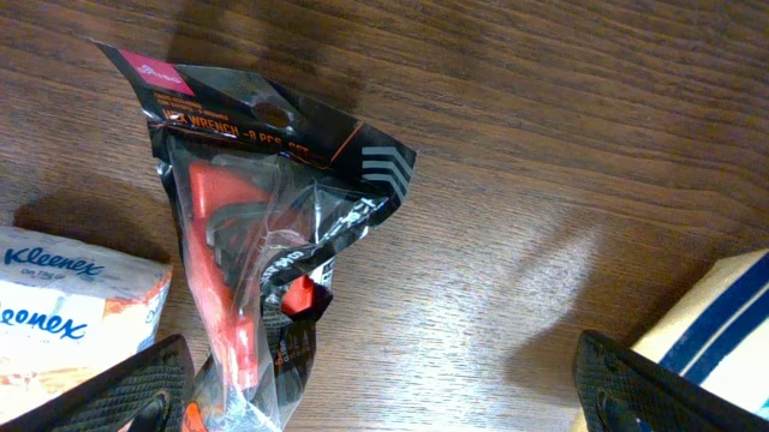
Operator: How far is the Kleenex tissue pack @ (72, 305) from the end of the gripper fingers?
Robot: ~3.6in
